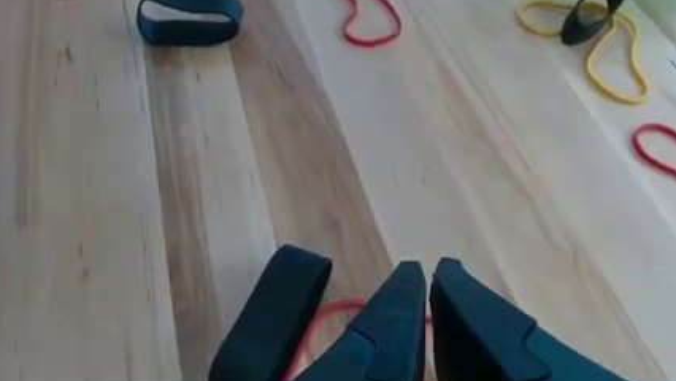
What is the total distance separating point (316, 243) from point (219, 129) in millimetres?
79

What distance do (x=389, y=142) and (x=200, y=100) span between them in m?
0.097

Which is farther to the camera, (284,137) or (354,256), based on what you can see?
(284,137)

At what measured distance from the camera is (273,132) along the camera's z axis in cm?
25.5

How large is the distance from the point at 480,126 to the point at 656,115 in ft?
0.339

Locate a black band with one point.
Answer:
(267, 319)

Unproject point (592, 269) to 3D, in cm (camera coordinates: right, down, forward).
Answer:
(11.1, 3.4, 21.5)

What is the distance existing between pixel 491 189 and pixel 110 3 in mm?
239

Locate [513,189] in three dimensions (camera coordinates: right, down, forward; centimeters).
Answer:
(8.4, 0.0, 23.9)

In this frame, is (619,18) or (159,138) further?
(619,18)

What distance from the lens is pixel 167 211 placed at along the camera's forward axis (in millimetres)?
228

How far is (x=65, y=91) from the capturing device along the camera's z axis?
0.876ft

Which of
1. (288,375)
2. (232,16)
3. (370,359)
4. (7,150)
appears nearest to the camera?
(370,359)

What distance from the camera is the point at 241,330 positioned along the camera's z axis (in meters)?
0.181

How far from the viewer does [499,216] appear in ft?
0.754

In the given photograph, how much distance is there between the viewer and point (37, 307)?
0.666ft

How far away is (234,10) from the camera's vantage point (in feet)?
0.920

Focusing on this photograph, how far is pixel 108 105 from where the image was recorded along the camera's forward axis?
0.262 m
